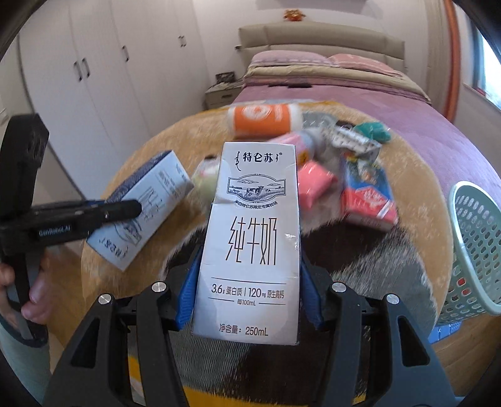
Looking at the teal wrapper near (372, 129) and the red-blue snack bag near (366, 191), what sits nearer the lens is the red-blue snack bag.
The breadth of the white milk carton near (250, 238) is about 52 millimeters.
The camera is separated from the pink packet near (312, 184) by 191 millimeters.
Relative to the camera, the purple bed near (359, 104) sits at a depth of 889 millimeters.
As the crow flies, the purple bed near (359, 104) to the pink packet near (312, 184) is 1064 millimeters.
